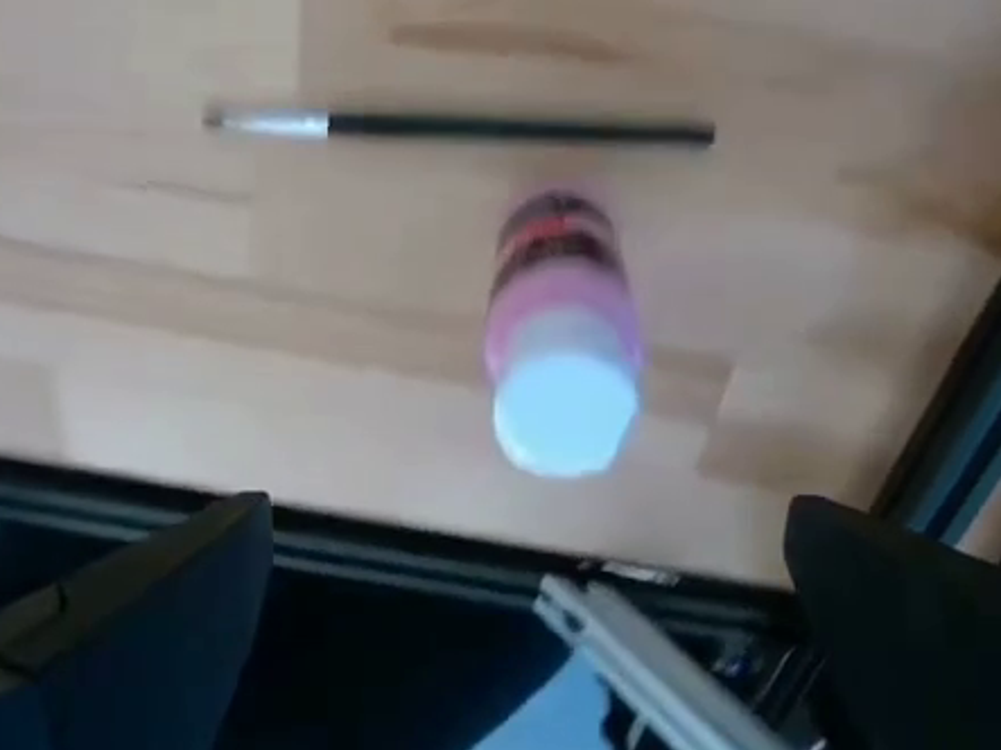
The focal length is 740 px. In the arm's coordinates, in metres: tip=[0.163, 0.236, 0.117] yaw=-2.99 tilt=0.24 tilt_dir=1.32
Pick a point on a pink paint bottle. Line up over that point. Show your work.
Pink paint bottle: at (566, 346)
Spot straight below the gripper: (543, 417)
Gap right in the image: about 0.004 m
Gap up in the image: about 0.012 m
Image right, in the arm's axes = (cos(yaw), sin(yaw)) = (cos(-2.99), sin(-2.99)) = (-0.989, -0.151)
Image up, in the arm's axes = (-sin(yaw), cos(yaw)) = (0.151, -0.989)
Move = gap right * image right + gap up * image up = 0.004 * (-0.989, -0.151) + 0.012 * (0.151, -0.989) = (-0.002, -0.012) m
Target = tip + move = (0.163, 0.236) + (-0.002, -0.012) = (0.161, 0.224) m
Length of the move = sqrt((-0.002)^2 + (-0.012)^2) = 0.012 m
Lined up to begin with (within 0.02 m)? 0.012 < 0.02, so yes
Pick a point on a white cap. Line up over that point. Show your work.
White cap: at (566, 403)
Spot straight below the gripper: (543, 417)
Gap right in the image: about 0.005 m
Gap up in the image: about 0.003 m
Image right, in the arm's axes = (cos(yaw), sin(yaw)) = (cos(-2.99), sin(-2.99)) = (-0.989, -0.151)
Image up, in the arm's axes = (-sin(yaw), cos(yaw)) = (0.151, -0.989)
Move = gap right * image right + gap up * image up = 0.005 * (-0.989, -0.151) + 0.003 * (0.151, -0.989) = (-0.004, -0.004) m
Target = tip + move = (0.163, 0.236) + (-0.004, -0.004) = (0.159, 0.232) m
Length of the move = sqrt((-0.004)^2 + (-0.004)^2) = 0.006 m
Lined up to begin with (within 0.02 m)? 0.006 < 0.02, so yes
